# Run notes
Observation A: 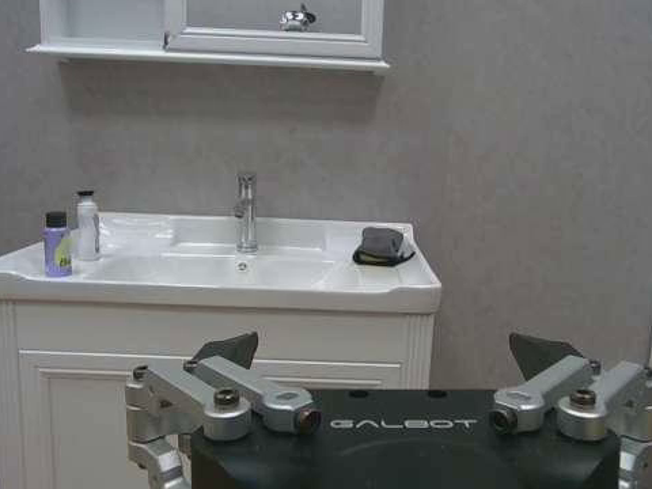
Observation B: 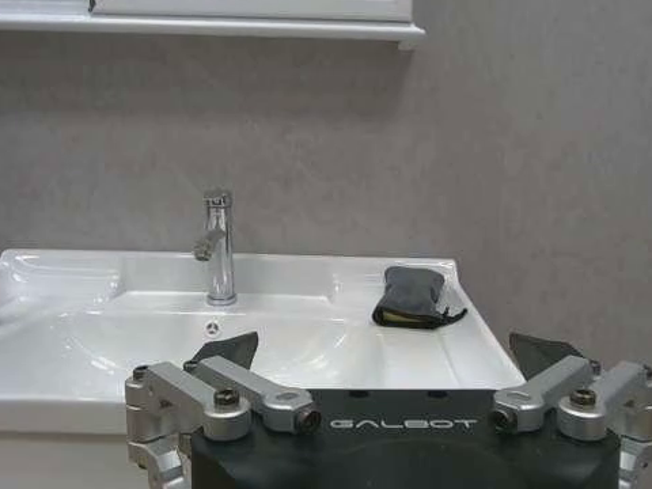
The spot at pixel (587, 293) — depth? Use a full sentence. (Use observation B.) In camera coordinates, the spot at pixel (587, 293) has a depth of 3.1 feet.
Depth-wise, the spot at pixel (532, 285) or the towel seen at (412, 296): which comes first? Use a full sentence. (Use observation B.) The nearer to the camera, of the spot at pixel (532, 285) and the towel seen at (412, 296), is the towel seen at (412, 296).
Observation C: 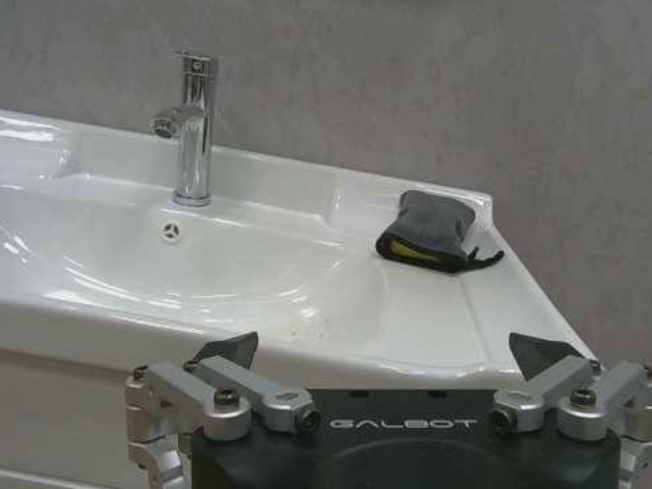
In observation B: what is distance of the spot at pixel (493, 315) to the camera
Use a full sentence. Seen from the camera, the spot at pixel (493, 315) lies at a depth of 3.2 feet.
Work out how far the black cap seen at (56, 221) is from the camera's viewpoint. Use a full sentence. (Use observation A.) The camera sees the black cap seen at (56, 221) at a depth of 3.3 feet.
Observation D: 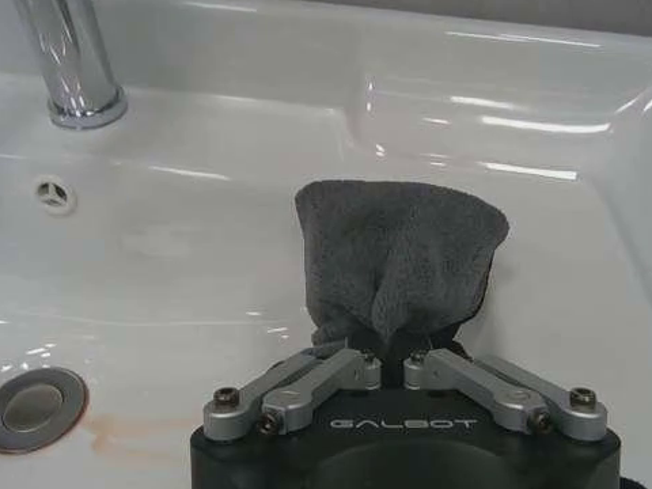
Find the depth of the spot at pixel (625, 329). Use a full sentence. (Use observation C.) The depth at the spot at pixel (625, 329) is 2.5 feet.
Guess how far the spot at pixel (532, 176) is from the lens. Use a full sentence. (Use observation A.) As far as I can tell, the spot at pixel (532, 176) is 4.3 feet from the camera.
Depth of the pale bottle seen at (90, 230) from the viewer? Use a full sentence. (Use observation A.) The camera is separated from the pale bottle seen at (90, 230) by 3.7 feet.
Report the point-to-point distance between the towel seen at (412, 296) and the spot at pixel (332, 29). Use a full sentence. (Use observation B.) From the towel seen at (412, 296) to the spot at pixel (332, 29) it is 1.4 feet.
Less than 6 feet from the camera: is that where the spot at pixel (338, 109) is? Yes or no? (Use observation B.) yes
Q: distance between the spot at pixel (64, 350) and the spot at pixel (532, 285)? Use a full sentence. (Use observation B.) As the crow flies, the spot at pixel (64, 350) to the spot at pixel (532, 285) is 2.6 feet.
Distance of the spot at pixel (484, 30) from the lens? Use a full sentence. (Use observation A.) The spot at pixel (484, 30) is at a depth of 4.1 feet.
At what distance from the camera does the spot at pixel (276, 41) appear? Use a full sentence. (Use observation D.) The depth at the spot at pixel (276, 41) is 1.1 feet.
